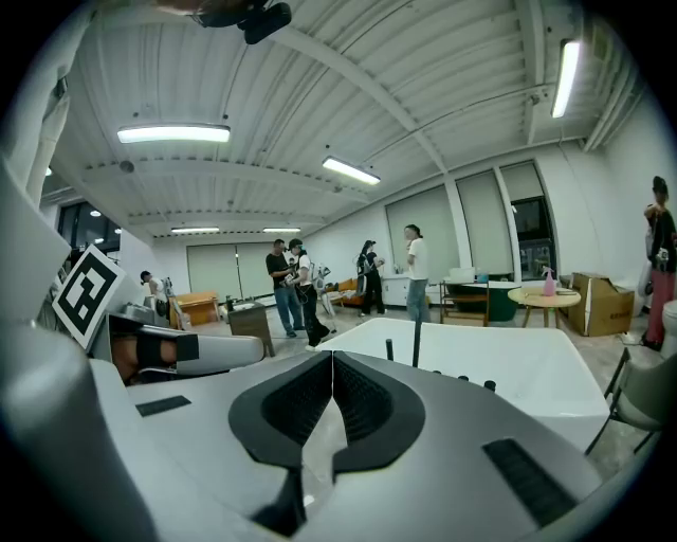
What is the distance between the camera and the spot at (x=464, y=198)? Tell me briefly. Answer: 2.48 metres from the camera.
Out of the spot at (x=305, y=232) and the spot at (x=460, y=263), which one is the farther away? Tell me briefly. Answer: I think the spot at (x=305, y=232).
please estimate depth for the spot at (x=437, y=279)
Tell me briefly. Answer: I'd say 3.10 metres.
